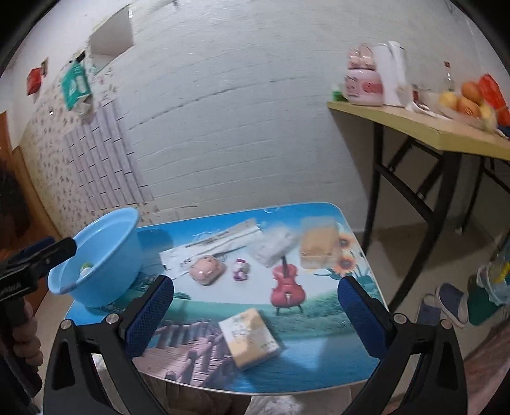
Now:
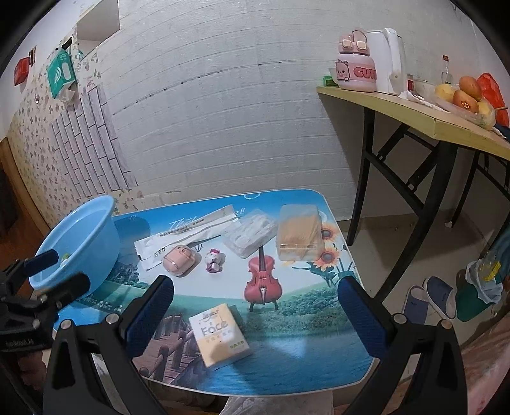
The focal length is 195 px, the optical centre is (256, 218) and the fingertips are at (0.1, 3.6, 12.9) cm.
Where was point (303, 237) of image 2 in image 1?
[323, 246]
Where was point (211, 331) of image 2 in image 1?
[241, 333]
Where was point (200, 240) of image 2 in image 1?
[225, 251]
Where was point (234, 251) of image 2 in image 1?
[258, 261]
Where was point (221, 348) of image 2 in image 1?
[251, 348]
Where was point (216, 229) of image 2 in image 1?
[240, 240]
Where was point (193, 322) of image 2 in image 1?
[223, 326]
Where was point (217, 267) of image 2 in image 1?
[243, 276]
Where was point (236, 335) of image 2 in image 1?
[265, 336]
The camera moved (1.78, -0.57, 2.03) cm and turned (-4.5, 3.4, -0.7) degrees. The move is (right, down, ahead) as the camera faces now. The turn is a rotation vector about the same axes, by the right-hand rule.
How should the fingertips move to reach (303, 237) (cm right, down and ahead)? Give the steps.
In image 1: (323, 246)
Lens distortion: small
Corrected for the turn = (323, 246) rotated by (4.5, -3.4, 0.7) degrees = (310, 231)
Shift in x = 310 - 303 = 7 px, too small to triangulate
Depth by eye ~ 26.7 cm
Right of the camera ~ 6.6 cm
Down from the camera ~ 2.5 cm
Offset = (right, down, depth) - fingertips = (6.6, 2.5, 26.7) - (0.1, 3.6, 12.9) = (6.5, -1.1, 13.8) cm
Between the fingers? no
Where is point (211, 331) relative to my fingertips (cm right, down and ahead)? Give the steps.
In image 1: (241, 333)
Lens distortion: too large to triangulate
Depth by eye ~ 16.9 cm
Right of the camera ~ -4.5 cm
Down from the camera ~ 11.3 cm
Offset = (right, down, depth) - fingertips = (-4.5, 11.3, 16.9) - (0.1, 3.6, 12.9) = (-4.6, 7.7, 4.0) cm
Between the fingers? no
